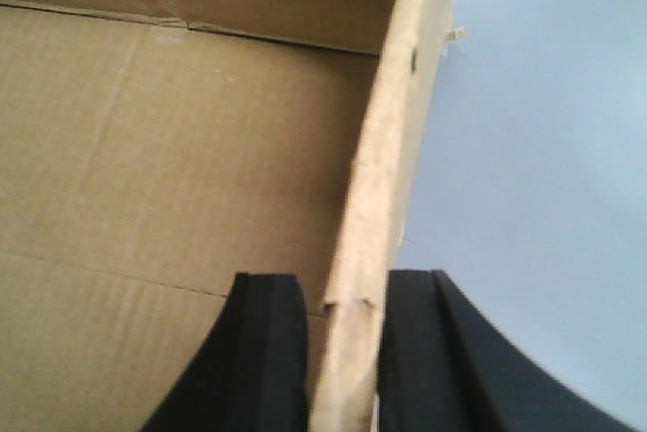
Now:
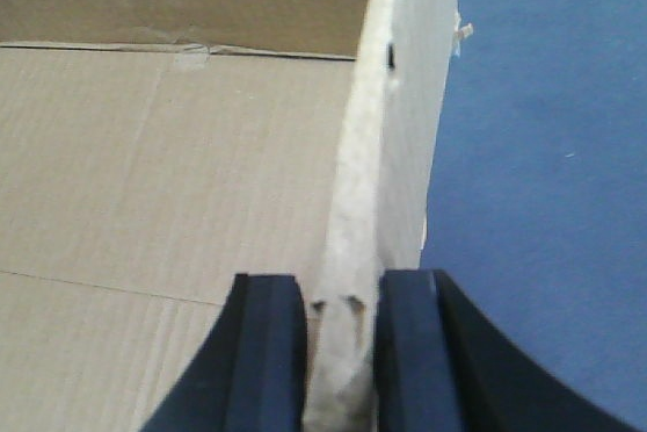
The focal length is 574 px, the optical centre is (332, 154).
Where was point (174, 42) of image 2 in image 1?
[152, 14]
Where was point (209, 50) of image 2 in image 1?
[188, 25]
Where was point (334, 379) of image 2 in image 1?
moved
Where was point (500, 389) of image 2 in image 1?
on the gripper
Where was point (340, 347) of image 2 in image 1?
moved
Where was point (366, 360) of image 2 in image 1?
moved
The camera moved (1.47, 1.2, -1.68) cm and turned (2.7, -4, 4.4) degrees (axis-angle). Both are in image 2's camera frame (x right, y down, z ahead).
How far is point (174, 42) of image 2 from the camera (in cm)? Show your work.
Match in image 1: (152, 14)
Lens distortion: small
Without the rotation = (152, 14) rotated by (-2.7, 4, -4.4) degrees = (188, 57)
Disparity in y = 57 - 42 = 15 px
Pixels from centre = 57 - 154 = -97 px
Depth = (focal length × move down - pixels from centre × move ahead) / disparity = (574 × 1.2 - (-97) × (-1.68)) / 15 = (688.8 - 162.96) / 15 = 525.84 / 15 = 35.1 cm
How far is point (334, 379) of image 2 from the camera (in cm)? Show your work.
Match in image 1: it moved, so can't triangulate
Estimated depth ≈ 8.8 cm
